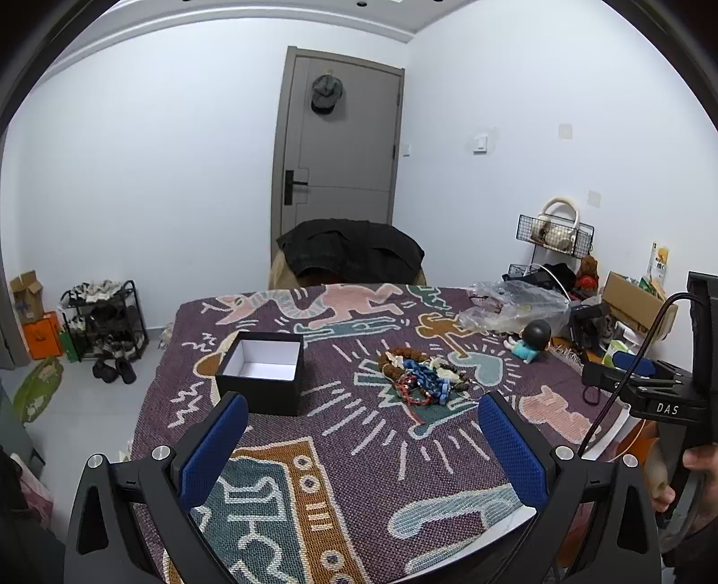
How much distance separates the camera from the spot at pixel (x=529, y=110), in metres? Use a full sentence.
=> Relative to the camera, the spot at pixel (x=529, y=110) sits at a depth of 0.767 m.
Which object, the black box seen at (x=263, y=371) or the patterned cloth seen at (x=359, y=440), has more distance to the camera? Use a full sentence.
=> In terms of distance to the camera, between the black box seen at (x=263, y=371) and the patterned cloth seen at (x=359, y=440) the larger belongs to the black box.
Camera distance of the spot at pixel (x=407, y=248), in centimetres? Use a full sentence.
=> From the lens, the spot at pixel (x=407, y=248) is about 91.6 cm away.
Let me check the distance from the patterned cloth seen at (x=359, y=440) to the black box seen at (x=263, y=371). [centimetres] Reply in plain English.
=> Straight-line distance, the patterned cloth seen at (x=359, y=440) to the black box seen at (x=263, y=371): 19.0 cm.
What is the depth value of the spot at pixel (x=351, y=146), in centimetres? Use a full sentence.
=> Looking through the camera, the spot at pixel (x=351, y=146) is about 163.2 cm away.
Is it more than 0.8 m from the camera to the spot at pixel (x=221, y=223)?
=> Yes
